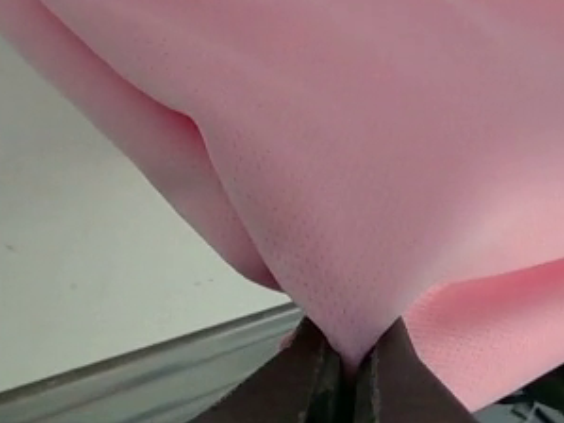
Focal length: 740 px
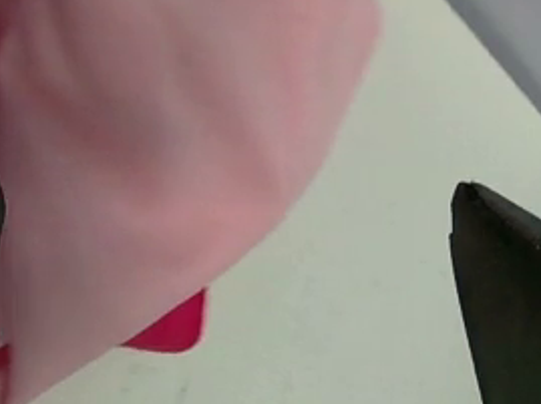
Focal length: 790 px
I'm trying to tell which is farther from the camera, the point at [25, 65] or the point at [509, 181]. the point at [509, 181]
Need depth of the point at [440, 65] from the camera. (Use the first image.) approximately 176mm
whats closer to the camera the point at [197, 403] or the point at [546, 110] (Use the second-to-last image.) the point at [546, 110]
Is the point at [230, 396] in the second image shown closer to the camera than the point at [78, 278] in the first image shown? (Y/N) N
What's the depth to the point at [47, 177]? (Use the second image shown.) approximately 234mm
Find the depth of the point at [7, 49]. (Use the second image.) approximately 222mm
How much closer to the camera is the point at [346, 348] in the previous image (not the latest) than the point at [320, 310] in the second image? 344mm
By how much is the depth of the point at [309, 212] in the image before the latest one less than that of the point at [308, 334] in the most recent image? 324mm
